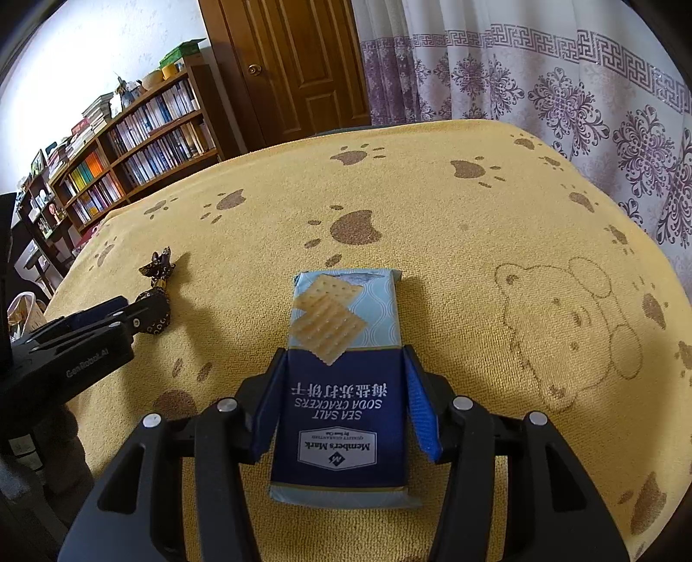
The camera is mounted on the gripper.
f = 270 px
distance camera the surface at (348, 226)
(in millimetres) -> 199 millimetres.
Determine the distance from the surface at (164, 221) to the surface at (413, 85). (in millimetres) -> 1068 millimetres.
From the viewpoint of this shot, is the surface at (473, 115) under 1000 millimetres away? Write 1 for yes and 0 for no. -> 1
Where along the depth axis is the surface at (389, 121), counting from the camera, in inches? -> 42.0 inches.
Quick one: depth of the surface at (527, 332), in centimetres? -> 11.5 centimetres.
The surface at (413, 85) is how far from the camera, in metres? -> 0.847 metres.
